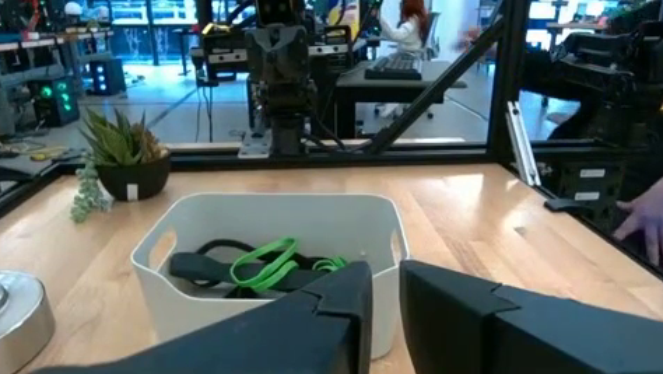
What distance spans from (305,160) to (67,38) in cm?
413.0

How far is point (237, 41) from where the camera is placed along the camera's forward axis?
22.48 inches

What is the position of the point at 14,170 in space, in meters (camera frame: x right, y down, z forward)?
(-0.455, -0.024, 0.652)

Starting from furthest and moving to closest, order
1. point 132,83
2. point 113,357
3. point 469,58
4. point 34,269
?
point 132,83 > point 469,58 > point 34,269 > point 113,357

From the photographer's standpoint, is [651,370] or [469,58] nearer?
[651,370]

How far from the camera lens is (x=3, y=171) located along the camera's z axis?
0.648 metres

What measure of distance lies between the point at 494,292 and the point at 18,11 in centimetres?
472.1

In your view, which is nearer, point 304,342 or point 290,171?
point 304,342

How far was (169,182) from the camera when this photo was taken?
27.01 inches

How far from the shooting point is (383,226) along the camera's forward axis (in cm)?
41.2

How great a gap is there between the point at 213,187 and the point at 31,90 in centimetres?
407.4

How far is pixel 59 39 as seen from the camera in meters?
3.923

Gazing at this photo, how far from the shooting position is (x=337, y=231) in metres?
0.430

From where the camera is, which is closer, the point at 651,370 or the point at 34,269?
the point at 651,370

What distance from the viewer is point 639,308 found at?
1.264 feet

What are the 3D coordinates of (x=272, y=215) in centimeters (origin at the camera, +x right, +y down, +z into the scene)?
(-5.6, 2.6, 42.6)

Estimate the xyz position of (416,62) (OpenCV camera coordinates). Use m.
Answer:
(0.255, -0.374, 1.370)

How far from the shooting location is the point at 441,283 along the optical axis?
0.080 meters

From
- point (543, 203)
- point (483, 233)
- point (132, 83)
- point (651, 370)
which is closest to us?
point (651, 370)

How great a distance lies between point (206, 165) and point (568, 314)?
0.717 m

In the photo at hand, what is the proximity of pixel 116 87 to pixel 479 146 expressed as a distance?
13.873ft

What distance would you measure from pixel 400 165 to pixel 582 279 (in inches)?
14.60

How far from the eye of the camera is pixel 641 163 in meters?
0.802
